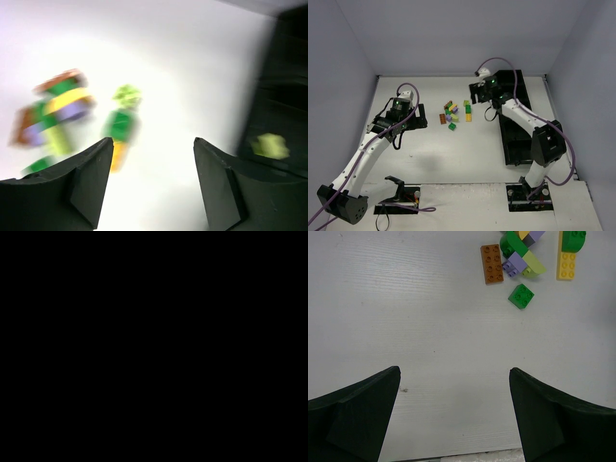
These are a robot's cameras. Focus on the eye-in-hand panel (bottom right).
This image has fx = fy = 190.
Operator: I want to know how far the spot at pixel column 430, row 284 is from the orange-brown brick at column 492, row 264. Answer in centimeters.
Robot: Approximately 11.2 cm
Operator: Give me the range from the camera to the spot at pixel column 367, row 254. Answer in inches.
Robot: Approximately 11.7 in
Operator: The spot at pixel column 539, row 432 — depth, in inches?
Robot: Approximately 3.6 in
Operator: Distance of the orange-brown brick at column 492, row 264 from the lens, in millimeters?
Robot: Approximately 324 mm
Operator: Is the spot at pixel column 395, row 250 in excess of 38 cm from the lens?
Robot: No
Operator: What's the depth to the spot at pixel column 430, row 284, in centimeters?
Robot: Approximately 31.9 cm
